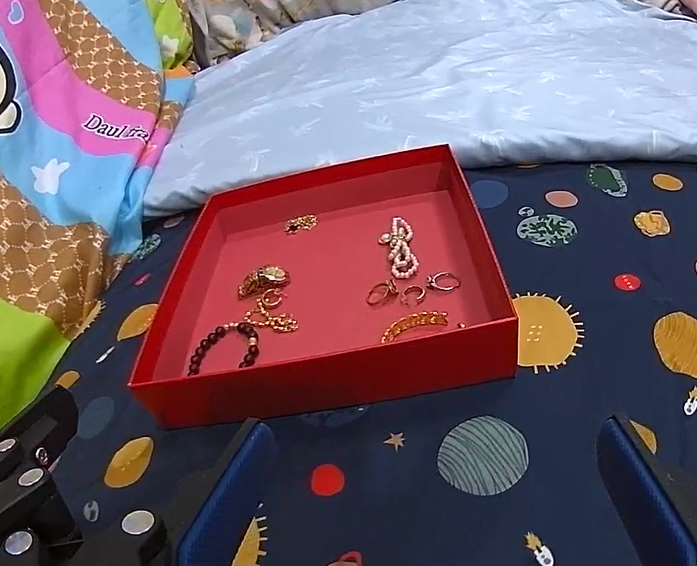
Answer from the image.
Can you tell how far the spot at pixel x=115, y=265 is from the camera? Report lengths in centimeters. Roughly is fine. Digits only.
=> 50
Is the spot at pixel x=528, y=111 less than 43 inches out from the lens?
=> Yes
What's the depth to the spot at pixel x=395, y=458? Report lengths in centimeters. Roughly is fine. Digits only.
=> 25
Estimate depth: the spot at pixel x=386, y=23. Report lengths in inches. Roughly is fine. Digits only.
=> 38
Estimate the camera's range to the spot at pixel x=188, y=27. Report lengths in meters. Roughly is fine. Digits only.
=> 0.94
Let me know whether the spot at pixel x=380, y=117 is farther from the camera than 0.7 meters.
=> No
